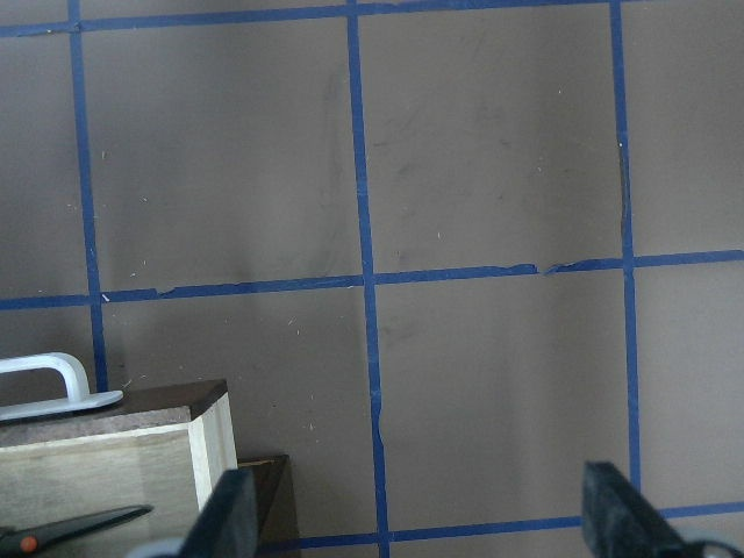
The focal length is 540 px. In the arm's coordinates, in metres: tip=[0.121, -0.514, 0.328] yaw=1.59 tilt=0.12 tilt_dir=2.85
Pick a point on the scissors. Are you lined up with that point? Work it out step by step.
Scissors: at (27, 541)
Where the gripper would land: (377, 350)
Error right in the image ~ -0.227 m
Error up in the image ~ -0.097 m
Image right, in the arm's axes = (cos(yaw), sin(yaw)) = (cos(1.59), sin(1.59)) = (-0.019, 1.000)
Image up, in the arm's axes = (-sin(yaw), cos(yaw)) = (-1.000, -0.019)
Move = error right * image right + error up * image up = -0.227 * (-0.019, 1.000) + (-0.097) * (-1.000, -0.019) = (0.101, -0.225) m
New position = tip + move = (0.121, -0.514) + (0.101, -0.225) = (0.222, -0.739) m
Distance to move = sqrt(0.101**2 + (-0.225)**2) = 0.247 m
Lined up (within 0.02 m)? 0.247 >= 0.02, so no
